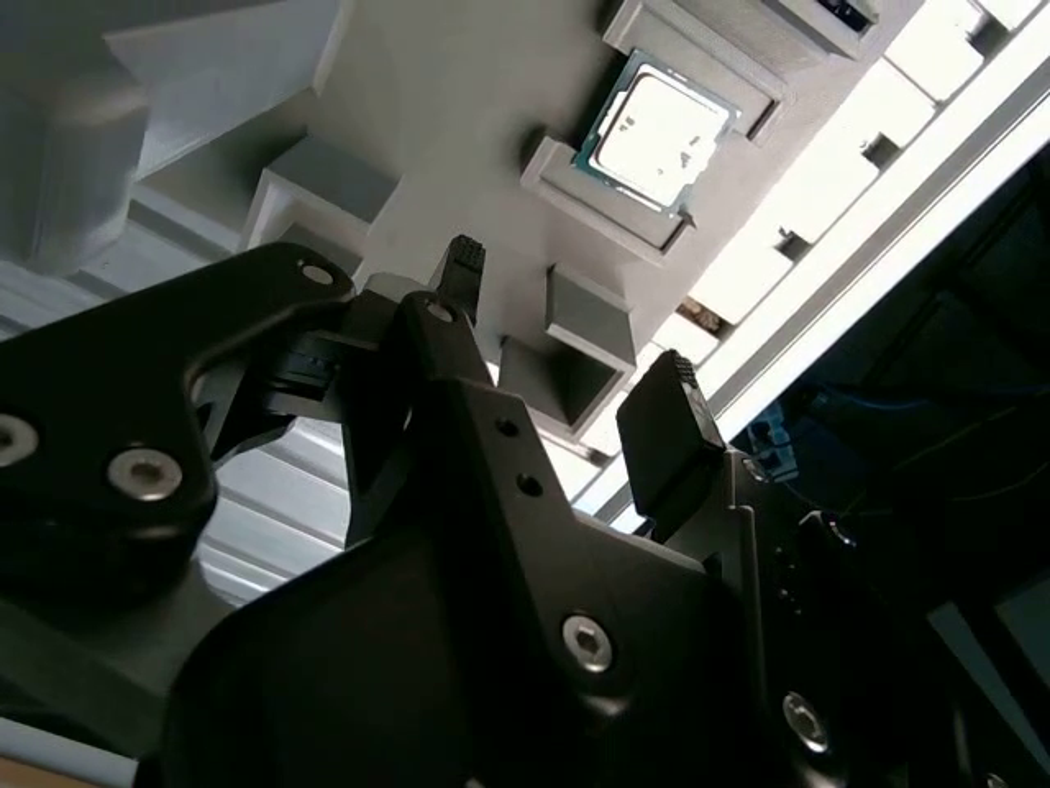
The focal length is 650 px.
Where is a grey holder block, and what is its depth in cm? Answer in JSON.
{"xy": [578, 196], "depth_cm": 20.9}
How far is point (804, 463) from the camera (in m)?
1.325
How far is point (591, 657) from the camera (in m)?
0.066
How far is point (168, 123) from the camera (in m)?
0.117
